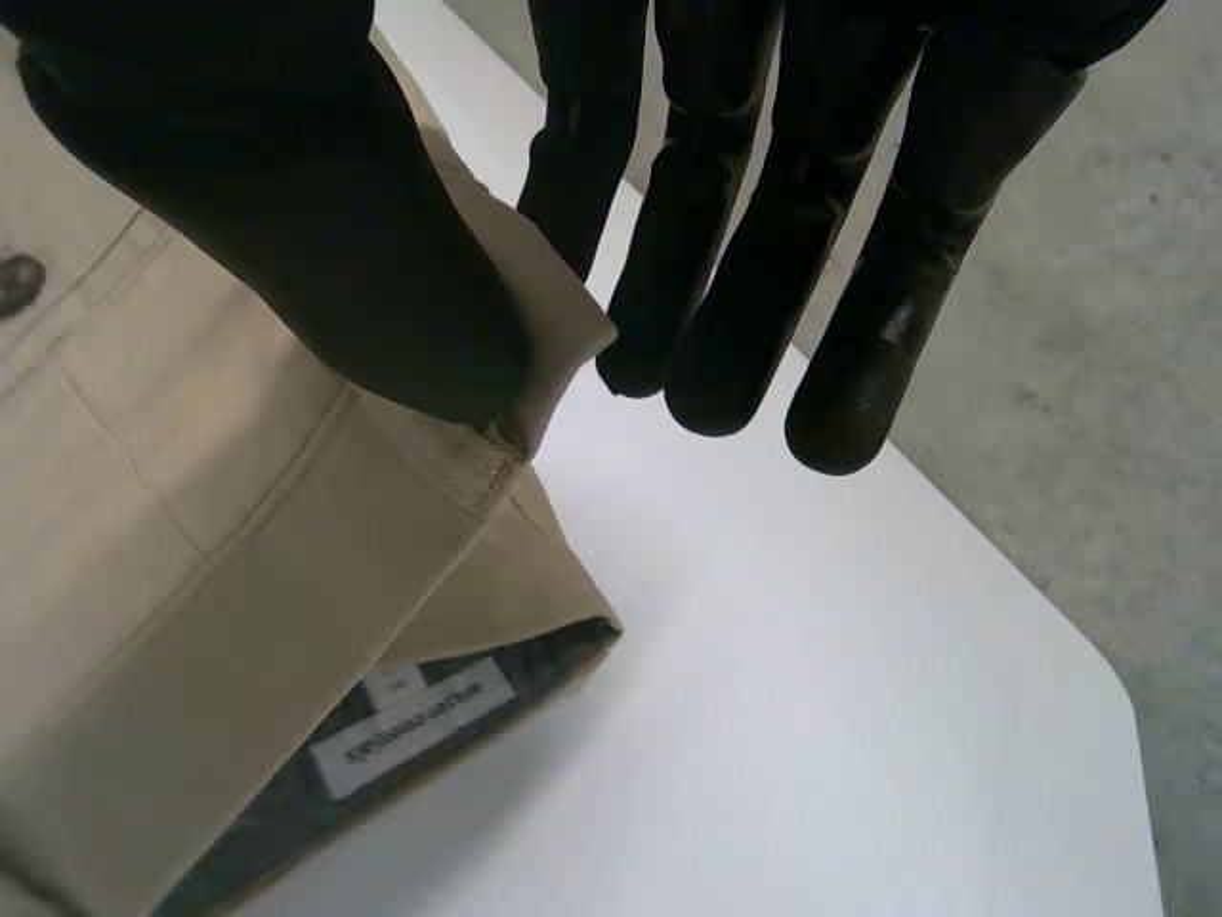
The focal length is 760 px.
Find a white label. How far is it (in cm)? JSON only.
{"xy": [367, 749], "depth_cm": 21.9}
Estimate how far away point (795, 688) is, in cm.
36.0
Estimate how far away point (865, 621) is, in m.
0.440
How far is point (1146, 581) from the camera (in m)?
0.609
